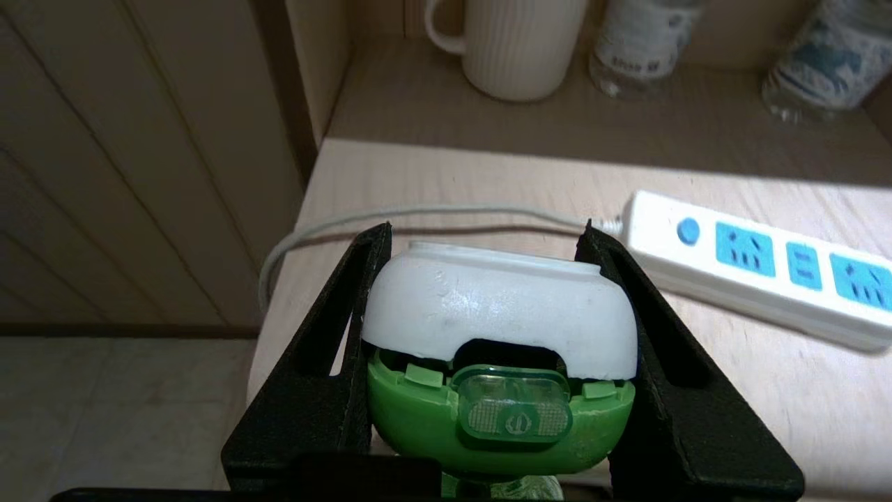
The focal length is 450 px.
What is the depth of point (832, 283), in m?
0.251
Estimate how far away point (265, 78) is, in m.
0.319
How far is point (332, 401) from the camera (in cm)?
7.8
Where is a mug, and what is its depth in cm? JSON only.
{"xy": [516, 46], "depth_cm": 33.9}
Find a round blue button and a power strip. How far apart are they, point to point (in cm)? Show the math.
Round blue button: pixel (688, 229), depth ≈ 26.6 cm
Power strip: pixel (803, 283), depth ≈ 25.1 cm
Offset in the image plane ≈ 6.6 cm
Depth offset = 26.6 - 25.1 = 1.5 cm
Distance = sqrt(offset in the image plane^2 + depth offset^2) = sqrt(6.6^2 + 1.5^2) = 6.8 cm
